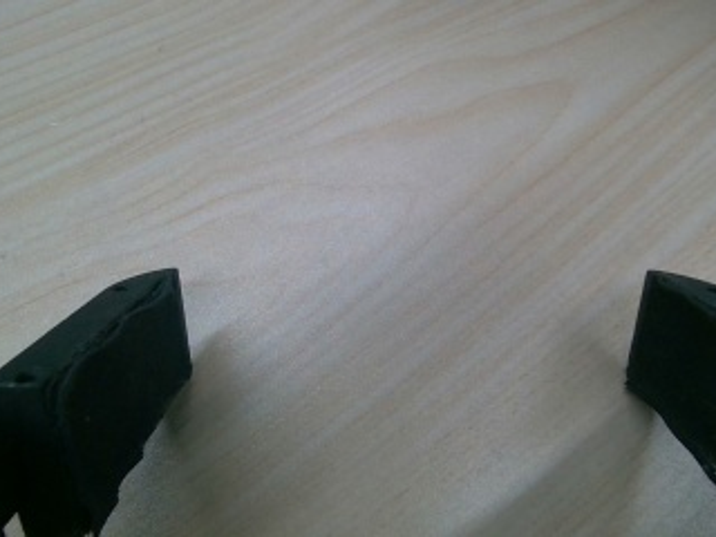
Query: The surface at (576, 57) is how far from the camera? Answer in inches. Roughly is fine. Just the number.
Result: 5
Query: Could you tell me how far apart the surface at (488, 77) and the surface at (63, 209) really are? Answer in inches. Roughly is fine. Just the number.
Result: 5
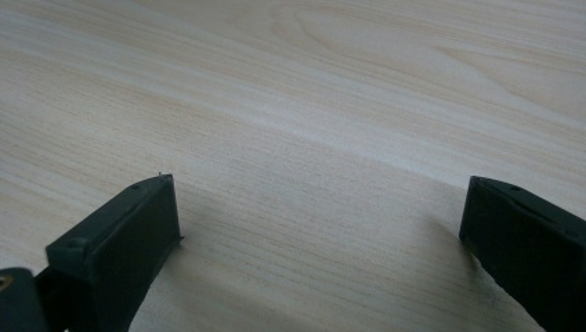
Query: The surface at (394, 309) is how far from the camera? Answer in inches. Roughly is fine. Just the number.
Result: 3
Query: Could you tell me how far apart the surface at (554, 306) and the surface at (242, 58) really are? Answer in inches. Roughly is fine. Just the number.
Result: 5
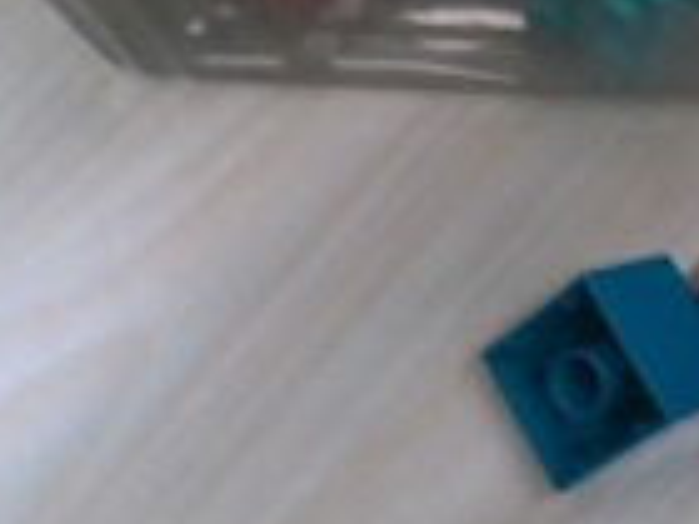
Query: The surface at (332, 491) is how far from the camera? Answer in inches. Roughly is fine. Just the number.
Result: 9
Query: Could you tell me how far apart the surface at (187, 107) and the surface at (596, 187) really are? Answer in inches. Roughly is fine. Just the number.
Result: 4
